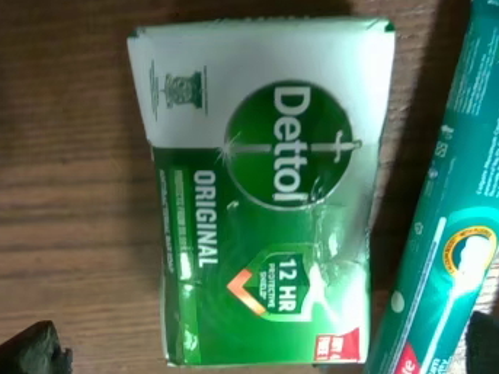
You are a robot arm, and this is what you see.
In this photo, which edge of the green toothpaste tube at (482,191) faces toward the green Dettol soap bar at (264,229): left or right?

left

The arm must reach the green Dettol soap bar at (264,229), starting from the green toothpaste tube at (482,191); which direction across the image is that, left or right?

left

